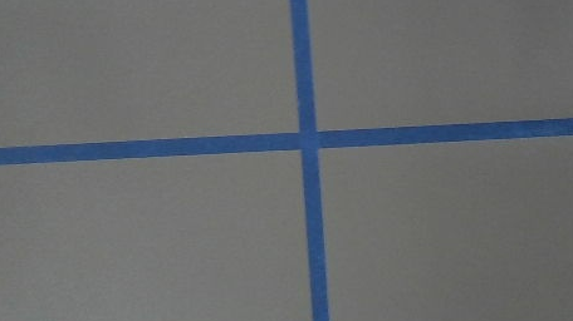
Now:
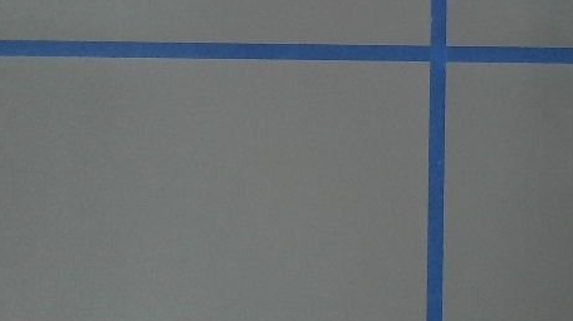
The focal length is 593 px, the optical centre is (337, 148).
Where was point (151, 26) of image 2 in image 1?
out of view
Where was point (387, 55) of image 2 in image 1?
[252, 146]
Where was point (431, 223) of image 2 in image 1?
[311, 317]
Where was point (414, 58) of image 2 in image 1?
[285, 146]
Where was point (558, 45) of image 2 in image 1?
[432, 123]
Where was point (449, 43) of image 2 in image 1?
[319, 129]
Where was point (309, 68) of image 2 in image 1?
[171, 164]
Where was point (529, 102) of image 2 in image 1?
[405, 184]
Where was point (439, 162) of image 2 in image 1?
[315, 253]
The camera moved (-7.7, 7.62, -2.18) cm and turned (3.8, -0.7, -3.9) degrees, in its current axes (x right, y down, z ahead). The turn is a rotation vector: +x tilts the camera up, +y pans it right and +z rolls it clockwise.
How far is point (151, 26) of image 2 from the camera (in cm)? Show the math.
In image 1: out of view, so can't triangulate
Estimated depth ≈ 37.1 cm
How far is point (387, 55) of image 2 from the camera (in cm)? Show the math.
In image 1: (252, 146)
Lens distortion: small
Corrected for the turn = (252, 146) rotated by (-3.8, 0.7, 3.9) degrees = (258, 180)
Disparity in x = 258 - 387 = -129 px
Pixels from centre = 258 - 337 = -79 px
Depth = (focal length · move right - pixels from centre · move ahead) / disparity = (593 · (-7.7) - (-79) · (-2.18)) / (-129) = (-4566.1 - 172.22) / (-129) = -4738.32 / (-129) = 36.7 cm
